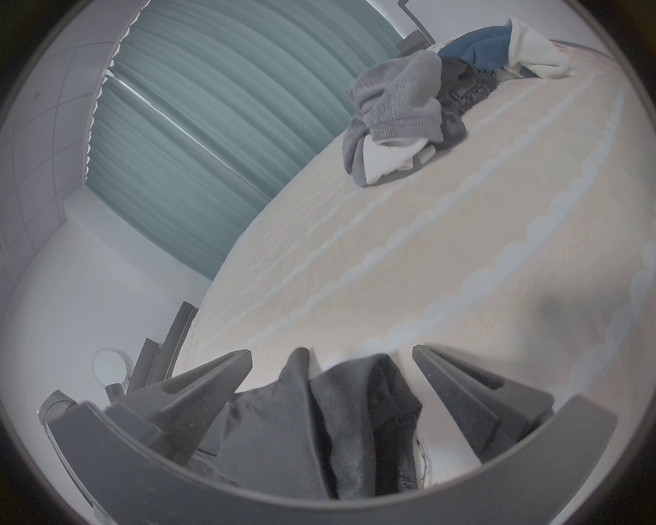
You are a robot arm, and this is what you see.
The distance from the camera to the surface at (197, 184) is 131.6 cm.
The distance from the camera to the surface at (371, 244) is 17.8 cm.
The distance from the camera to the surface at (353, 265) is 18.0 cm.
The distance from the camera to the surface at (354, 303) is 15.2 cm.
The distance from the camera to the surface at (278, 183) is 137.7 cm.
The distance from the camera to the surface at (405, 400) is 7.8 cm.
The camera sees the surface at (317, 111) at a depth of 101.9 cm.
